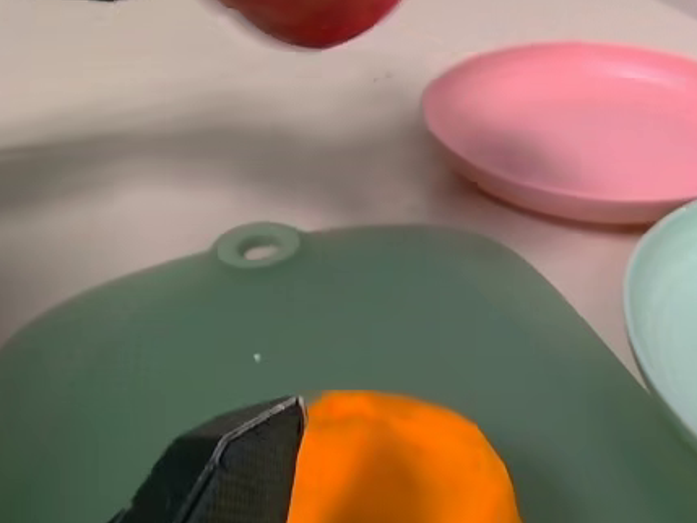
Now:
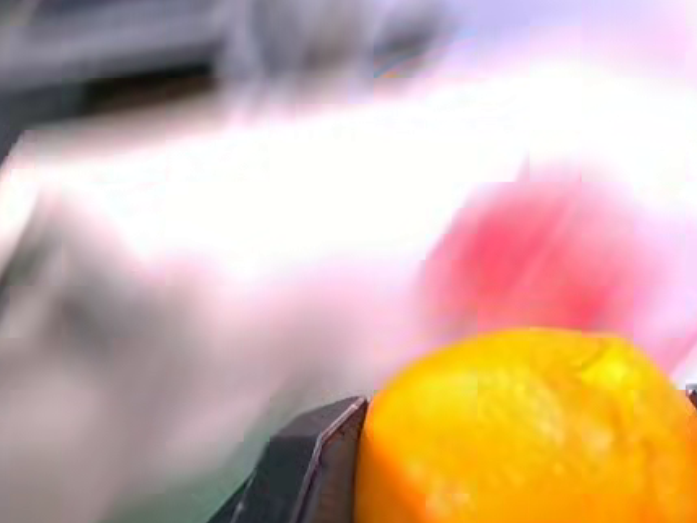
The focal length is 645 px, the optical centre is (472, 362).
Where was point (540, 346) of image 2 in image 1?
moved
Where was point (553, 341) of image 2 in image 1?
moved
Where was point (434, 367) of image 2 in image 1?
moved
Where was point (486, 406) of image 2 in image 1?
moved
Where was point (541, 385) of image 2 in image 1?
moved
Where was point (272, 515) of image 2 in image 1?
on the gripper
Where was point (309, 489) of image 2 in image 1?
on the gripper
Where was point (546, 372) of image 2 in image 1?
moved
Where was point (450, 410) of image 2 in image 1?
moved
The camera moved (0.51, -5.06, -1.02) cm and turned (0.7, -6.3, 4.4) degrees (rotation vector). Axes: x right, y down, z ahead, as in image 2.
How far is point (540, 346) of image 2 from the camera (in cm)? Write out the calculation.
Match in image 1: it moved, so can't triangulate
Depth ~ 9.1 cm
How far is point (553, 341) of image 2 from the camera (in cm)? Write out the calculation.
Match in image 1: it moved, so can't triangulate
Depth ~ 9.3 cm
